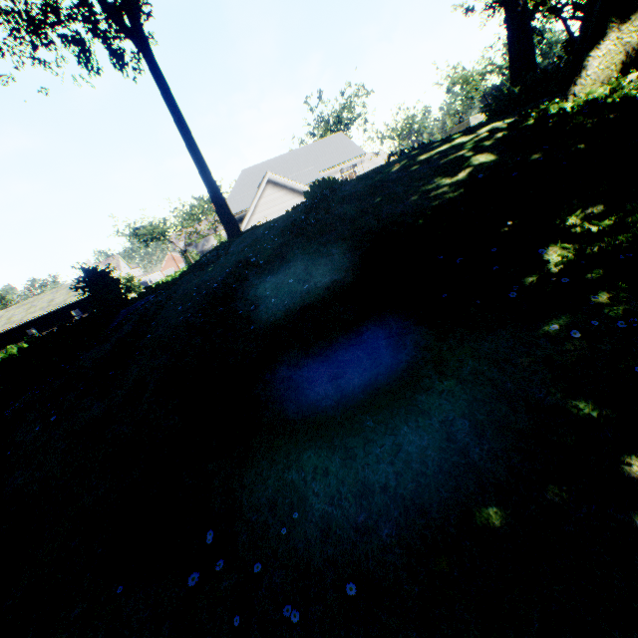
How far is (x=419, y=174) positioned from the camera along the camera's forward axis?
6.70m

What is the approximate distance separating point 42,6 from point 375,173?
49.9ft

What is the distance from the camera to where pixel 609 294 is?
121 inches

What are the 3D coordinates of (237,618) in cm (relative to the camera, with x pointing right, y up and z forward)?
(-60, -220, 234)

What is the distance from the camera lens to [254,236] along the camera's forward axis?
32.5 ft

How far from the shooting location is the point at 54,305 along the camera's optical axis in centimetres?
3612

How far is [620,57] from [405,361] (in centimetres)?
734

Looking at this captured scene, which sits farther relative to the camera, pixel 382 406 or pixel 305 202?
pixel 305 202

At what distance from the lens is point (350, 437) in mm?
3094

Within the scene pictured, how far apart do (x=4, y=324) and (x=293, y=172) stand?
125 feet

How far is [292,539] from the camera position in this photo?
2625 millimetres

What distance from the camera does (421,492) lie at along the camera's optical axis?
2.51m

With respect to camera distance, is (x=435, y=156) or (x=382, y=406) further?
(x=435, y=156)

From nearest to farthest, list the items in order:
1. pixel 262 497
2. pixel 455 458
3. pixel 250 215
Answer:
pixel 455 458
pixel 262 497
pixel 250 215

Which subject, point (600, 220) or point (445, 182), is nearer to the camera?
point (600, 220)

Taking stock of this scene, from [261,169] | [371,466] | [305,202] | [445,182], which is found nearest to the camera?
[371,466]

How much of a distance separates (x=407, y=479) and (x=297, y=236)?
6015 mm

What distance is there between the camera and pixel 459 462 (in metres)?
2.56

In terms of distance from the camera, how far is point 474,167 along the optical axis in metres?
5.80

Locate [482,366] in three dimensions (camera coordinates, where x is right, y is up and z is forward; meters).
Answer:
(1.60, -0.46, 3.10)

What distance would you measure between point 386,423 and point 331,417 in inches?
22.4

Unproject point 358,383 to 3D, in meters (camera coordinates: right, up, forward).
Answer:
(0.44, -0.71, 3.54)

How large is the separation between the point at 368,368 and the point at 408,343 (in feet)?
1.78
